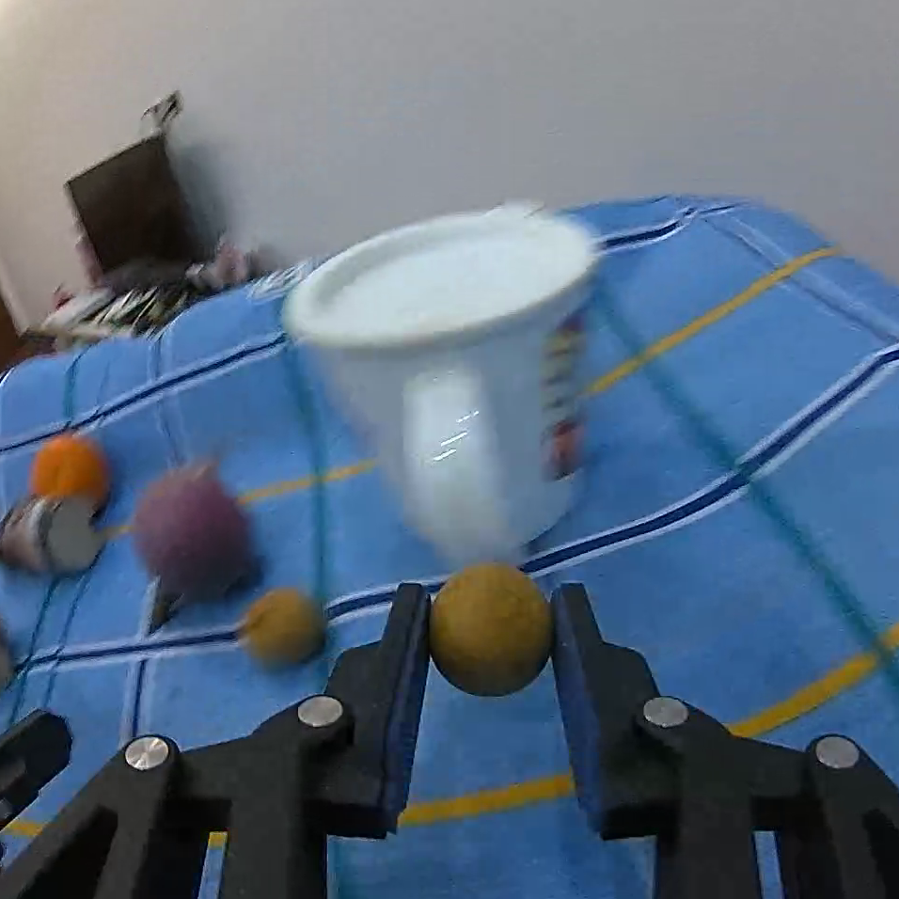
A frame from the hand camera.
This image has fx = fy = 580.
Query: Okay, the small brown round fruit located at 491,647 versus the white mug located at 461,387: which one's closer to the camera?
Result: small brown round fruit
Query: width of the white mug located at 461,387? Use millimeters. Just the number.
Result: 77
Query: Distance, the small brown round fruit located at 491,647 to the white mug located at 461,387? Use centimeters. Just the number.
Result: 7
